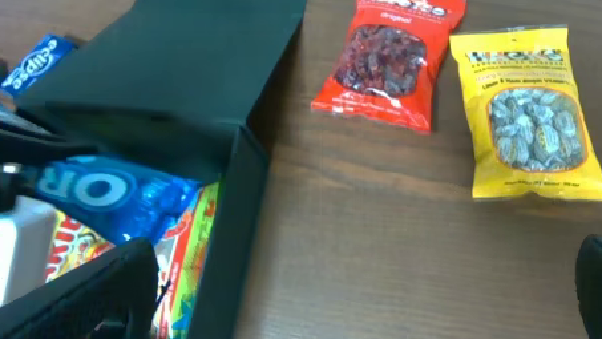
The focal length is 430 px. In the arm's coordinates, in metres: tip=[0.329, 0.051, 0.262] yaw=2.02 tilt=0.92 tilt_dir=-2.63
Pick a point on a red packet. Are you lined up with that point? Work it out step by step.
Red packet: at (380, 83)
Spot straight below the gripper: (387, 321)
Offset right in the image ≈ -0.001 m
Offset up in the image ≈ 0.195 m
Image right, in the arm's axes = (cos(yaw), sin(yaw)) = (cos(2.02), sin(2.02)) = (-0.434, 0.901)
Image up, in the arm's axes = (-sin(yaw), cos(yaw)) = (-0.901, -0.434)
Move = offset right × image right + offset up × image up = -0.001 × (-0.434, 0.901) + 0.195 × (-0.901, -0.434) = (-0.175, -0.086) m
New position = tip + move = (0.329, 0.051) + (-0.175, -0.086) = (0.154, -0.035) m
Distance to move = √((-0.175)² + (-0.086)²) = 0.195 m
Lined up (within 0.02 m)? 0.195 ≥ 0.02, so no
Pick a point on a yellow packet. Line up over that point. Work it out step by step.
Yellow packet: at (533, 153)
Spot straight below the gripper: (387, 321)
Offset right in the image ≈ 0.123 m
Offset up in the image ≈ 0.124 m
Image right, in the arm's axes = (cos(yaw), sin(yaw)) = (cos(2.02), sin(2.02)) = (-0.434, 0.901)
Image up, in the arm's axes = (-sin(yaw), cos(yaw)) = (-0.901, -0.434)
Move = offset right × image right + offset up × image up = 0.123 × (-0.434, 0.901) + 0.124 × (-0.901, -0.434) = (-0.165, 0.057) m
New position = tip + move = (0.329, 0.051) + (-0.165, 0.057) = (0.164, 0.108) m
Distance to move = √((-0.165)² + 0.057²) = 0.175 m
Lined up to begin with (within 0.02 m)? 0.175 ≥ 0.02, so no
